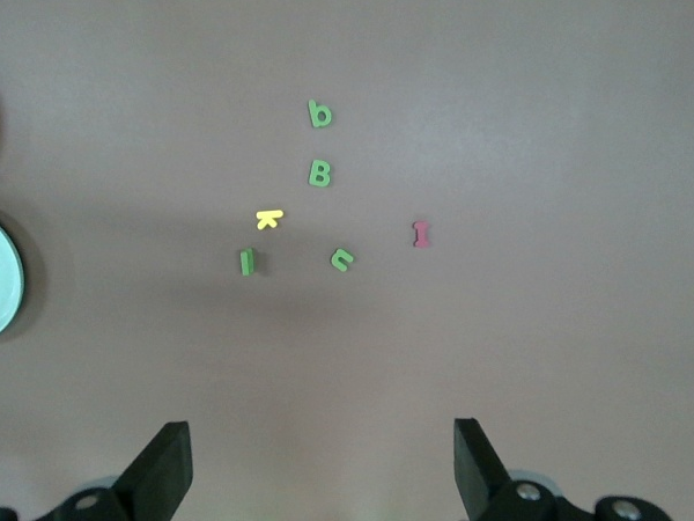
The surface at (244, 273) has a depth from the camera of 56 cm.
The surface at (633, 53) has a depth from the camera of 52 cm.
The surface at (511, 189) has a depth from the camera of 55 cm.
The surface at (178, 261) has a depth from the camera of 59 cm.
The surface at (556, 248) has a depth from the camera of 56 cm.
